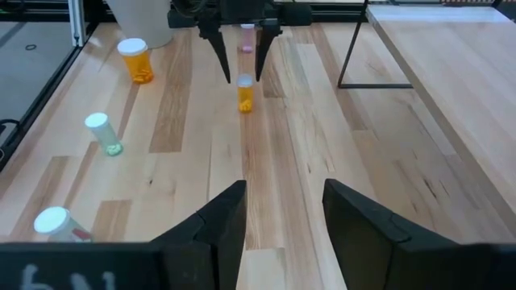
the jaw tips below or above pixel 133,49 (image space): Below
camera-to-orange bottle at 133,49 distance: 42.8 cm
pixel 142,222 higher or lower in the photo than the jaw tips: Lower
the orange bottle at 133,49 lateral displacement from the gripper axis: Left: 22.2 cm
